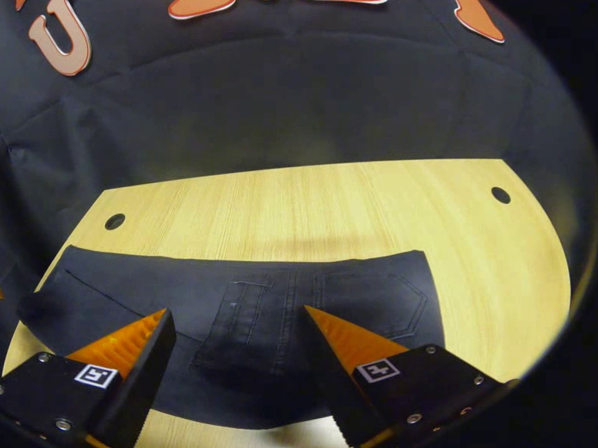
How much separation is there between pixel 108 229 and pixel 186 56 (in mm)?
459

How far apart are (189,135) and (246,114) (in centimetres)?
13.6

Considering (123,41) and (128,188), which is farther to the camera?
(128,188)

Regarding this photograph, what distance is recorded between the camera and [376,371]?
0.080 meters

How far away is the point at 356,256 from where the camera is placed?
36.0 cm

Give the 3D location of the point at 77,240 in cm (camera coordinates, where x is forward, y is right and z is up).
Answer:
(41.5, -52.3, -5.8)

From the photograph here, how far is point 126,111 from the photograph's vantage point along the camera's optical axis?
14.79 inches

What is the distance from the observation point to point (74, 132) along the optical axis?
40.1 cm

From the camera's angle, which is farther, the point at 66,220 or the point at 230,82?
the point at 66,220

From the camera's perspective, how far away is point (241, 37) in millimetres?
281

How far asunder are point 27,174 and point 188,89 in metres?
0.669

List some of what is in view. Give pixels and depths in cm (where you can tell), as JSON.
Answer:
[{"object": "back pocket", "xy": [388, 305]}, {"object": "table", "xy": [319, 204], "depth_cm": 44.5}, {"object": "jeans", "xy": [243, 286]}]

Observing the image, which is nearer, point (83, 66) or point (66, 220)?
point (83, 66)

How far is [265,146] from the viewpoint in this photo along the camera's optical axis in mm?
471

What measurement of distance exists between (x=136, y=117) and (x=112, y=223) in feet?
0.946

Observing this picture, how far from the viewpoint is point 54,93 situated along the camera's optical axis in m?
0.287

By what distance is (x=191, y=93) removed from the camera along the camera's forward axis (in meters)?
0.362

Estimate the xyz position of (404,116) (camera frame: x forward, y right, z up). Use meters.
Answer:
(0.409, 0.222, 0.223)
